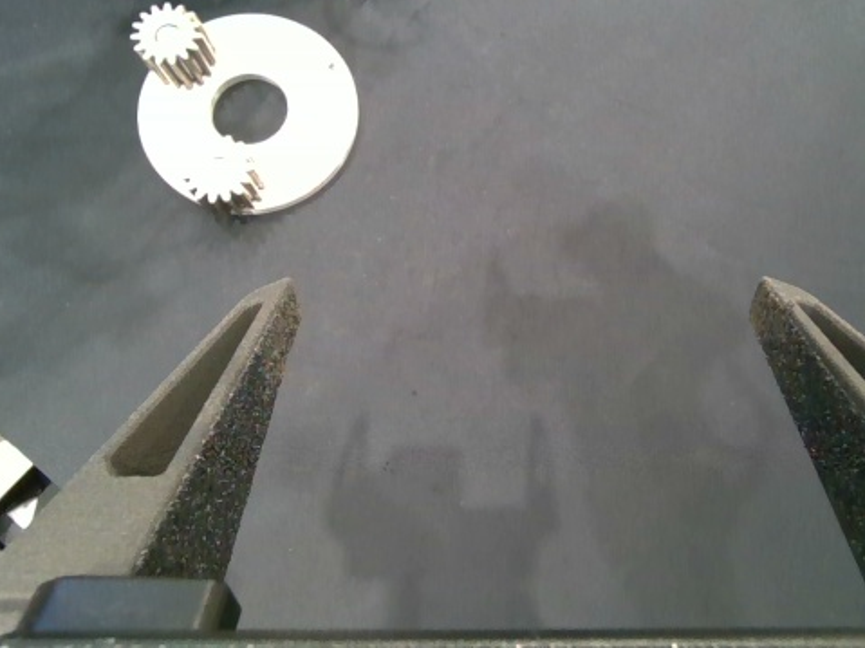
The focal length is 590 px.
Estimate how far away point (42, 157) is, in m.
0.370
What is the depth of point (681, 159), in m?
0.398
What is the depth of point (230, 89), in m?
0.385
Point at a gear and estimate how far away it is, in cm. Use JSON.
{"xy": [223, 185], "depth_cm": 35.5}
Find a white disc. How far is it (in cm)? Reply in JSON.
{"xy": [271, 51], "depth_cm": 38.2}
